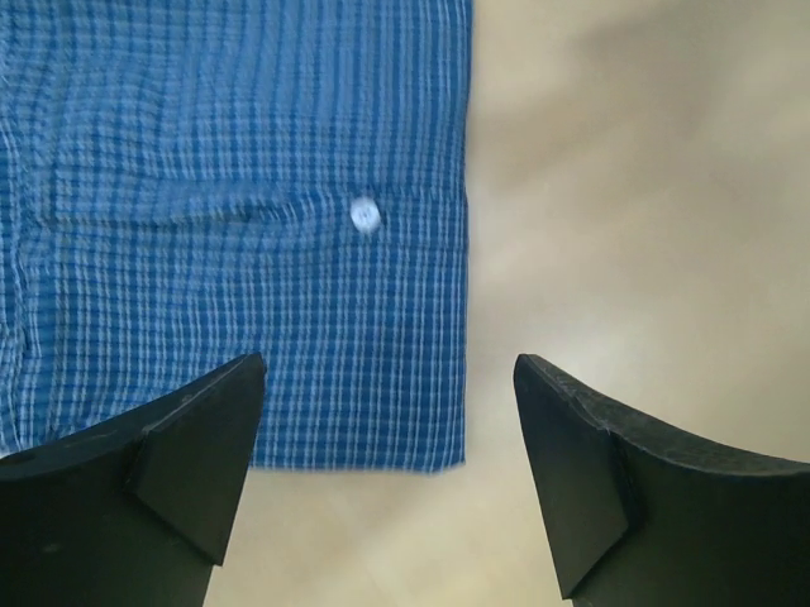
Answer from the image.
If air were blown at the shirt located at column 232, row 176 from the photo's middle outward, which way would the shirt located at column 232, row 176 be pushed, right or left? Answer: left
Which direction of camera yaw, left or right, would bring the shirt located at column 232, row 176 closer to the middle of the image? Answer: left
